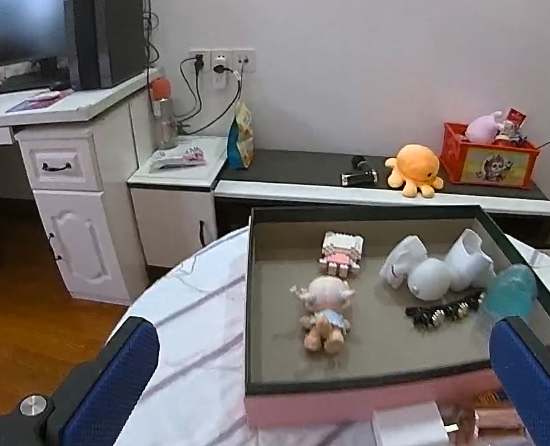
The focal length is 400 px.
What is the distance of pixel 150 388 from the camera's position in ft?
1.001

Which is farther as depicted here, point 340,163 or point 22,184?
point 22,184

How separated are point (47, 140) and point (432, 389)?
45.80 inches

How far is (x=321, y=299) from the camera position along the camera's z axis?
1.154 feet

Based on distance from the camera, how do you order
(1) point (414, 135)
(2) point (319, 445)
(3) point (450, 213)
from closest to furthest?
(2) point (319, 445) → (3) point (450, 213) → (1) point (414, 135)

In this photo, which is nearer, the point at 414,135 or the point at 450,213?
the point at 450,213

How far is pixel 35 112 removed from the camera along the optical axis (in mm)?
1000

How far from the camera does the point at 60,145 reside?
40.87 inches

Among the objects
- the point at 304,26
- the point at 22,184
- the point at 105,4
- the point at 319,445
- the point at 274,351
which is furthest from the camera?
the point at 22,184

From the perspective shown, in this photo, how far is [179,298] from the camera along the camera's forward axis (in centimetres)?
40.3

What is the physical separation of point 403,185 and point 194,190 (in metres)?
0.674

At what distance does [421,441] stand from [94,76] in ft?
4.230

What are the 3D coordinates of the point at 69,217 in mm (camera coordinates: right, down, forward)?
(-670, -11, 1177)

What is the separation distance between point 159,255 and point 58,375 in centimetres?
57.4

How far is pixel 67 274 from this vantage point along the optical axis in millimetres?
1323

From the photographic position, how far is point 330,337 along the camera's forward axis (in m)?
0.323

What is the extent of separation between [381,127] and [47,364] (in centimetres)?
147.4

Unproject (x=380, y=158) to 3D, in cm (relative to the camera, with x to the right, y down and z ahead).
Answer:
(39.4, -24.3, 145.8)

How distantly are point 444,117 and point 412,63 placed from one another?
0.821 feet

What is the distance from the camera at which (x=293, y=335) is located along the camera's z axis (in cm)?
35.8

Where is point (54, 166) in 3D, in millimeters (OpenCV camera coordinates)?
(-676, -162, 1077)

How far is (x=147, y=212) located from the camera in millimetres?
1321

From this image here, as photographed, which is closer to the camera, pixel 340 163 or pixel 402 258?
pixel 402 258
